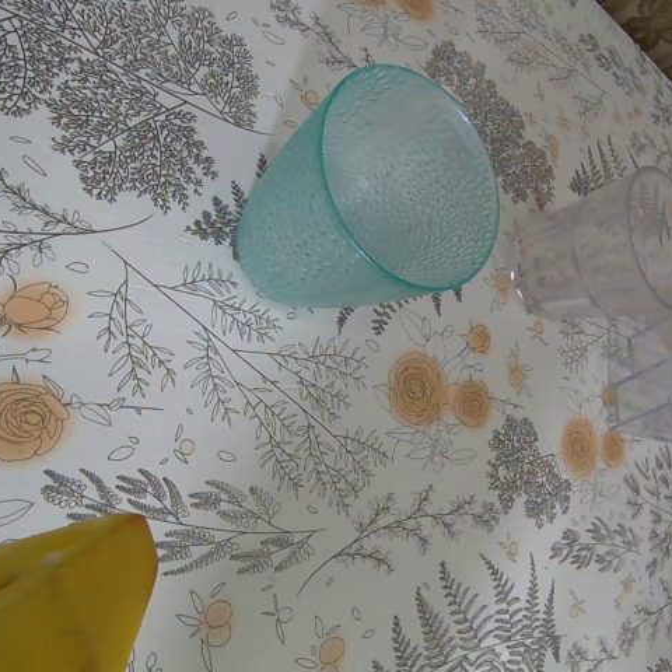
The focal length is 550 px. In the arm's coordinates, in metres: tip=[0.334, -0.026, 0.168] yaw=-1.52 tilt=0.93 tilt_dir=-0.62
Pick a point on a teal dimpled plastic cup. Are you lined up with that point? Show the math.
Teal dimpled plastic cup: pixel (368, 203)
Where the gripper would land, going straight down: (172, 497)
Gap right in the image ~ 0.065 m
Gap up in the image ~ 0.127 m
Image right, in the arm's axes = (cos(yaw), sin(yaw)) = (cos(-1.52), sin(-1.52)) = (0.051, -0.999)
Image up, in the arm's axes = (-sin(yaw), cos(yaw)) = (0.999, 0.051)
Move = gap right * image right + gap up * image up = 0.065 * (0.051, -0.999) + 0.127 * (0.999, 0.051) = (0.130, -0.058) m
Target = tip + move = (0.334, -0.026) + (0.130, -0.058) = (0.464, -0.084) m
Length of the move = sqrt(0.130**2 + (-0.058)**2) = 0.142 m
Lined up (within 0.02 m)? 0.142 >= 0.02, so no
